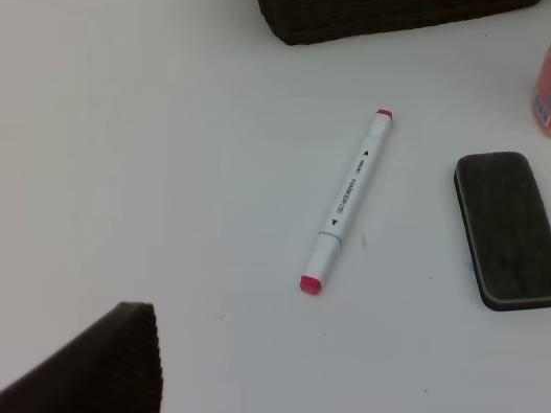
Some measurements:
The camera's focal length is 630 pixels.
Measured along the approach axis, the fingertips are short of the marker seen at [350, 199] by 0.30 meters.
